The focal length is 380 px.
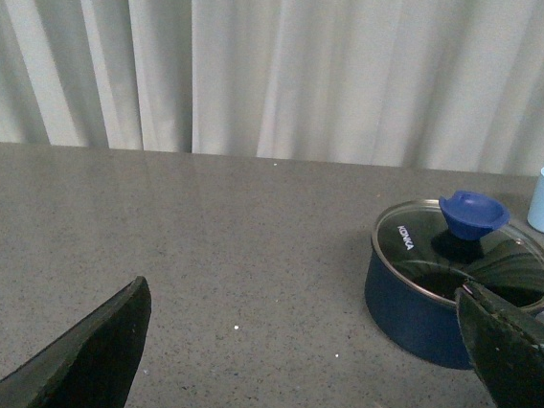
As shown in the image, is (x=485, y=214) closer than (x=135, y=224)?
Yes

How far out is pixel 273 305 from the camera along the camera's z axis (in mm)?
419

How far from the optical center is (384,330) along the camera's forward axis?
0.39m

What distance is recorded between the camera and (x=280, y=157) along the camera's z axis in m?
0.76

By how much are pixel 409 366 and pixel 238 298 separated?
187 millimetres

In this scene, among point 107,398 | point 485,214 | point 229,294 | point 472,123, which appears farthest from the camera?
point 472,123

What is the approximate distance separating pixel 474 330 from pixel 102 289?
0.42 m

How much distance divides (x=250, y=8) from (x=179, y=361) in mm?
544

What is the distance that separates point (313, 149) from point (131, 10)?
396mm

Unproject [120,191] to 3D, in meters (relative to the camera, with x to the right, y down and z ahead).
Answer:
(-0.254, -0.021, 0.633)

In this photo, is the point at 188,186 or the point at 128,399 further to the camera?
the point at 188,186

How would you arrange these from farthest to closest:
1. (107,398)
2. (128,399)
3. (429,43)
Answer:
1. (429,43)
2. (128,399)
3. (107,398)

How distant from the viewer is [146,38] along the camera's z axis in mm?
625

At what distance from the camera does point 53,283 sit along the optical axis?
1.438 feet

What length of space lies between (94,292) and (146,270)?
63 mm

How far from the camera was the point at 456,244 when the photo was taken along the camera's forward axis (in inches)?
15.04

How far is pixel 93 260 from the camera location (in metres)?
0.47

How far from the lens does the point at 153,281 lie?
1.461 feet

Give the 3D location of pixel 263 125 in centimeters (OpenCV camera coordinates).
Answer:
(-1.5, -14.4, 70.9)

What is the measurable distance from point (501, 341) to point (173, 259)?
0.44 meters

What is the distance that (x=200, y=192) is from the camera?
633 millimetres

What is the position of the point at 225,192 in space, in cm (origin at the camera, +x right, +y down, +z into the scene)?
(-7.7, -1.8, 63.5)
